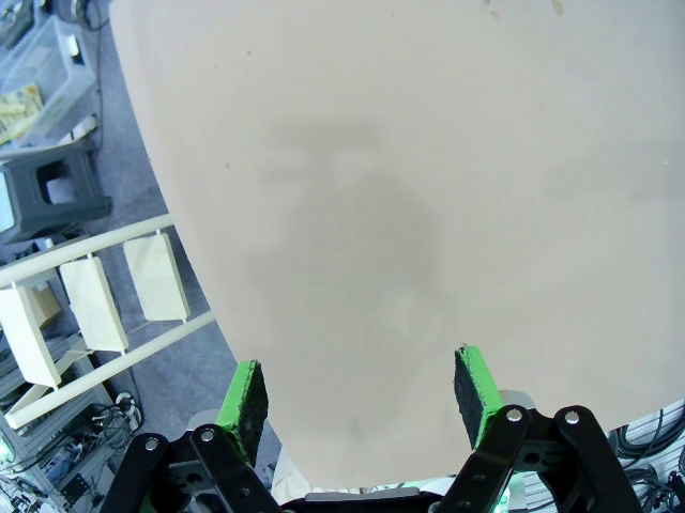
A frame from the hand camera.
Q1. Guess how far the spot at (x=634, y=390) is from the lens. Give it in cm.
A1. 29.5 centimeters

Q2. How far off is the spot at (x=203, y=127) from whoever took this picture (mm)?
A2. 302 millimeters

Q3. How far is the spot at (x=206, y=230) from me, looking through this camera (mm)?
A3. 331 millimeters

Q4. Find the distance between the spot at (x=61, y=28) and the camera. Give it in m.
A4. 1.042 meters

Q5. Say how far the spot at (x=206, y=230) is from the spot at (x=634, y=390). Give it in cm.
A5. 44.4 centimeters

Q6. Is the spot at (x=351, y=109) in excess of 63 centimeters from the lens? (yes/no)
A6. No

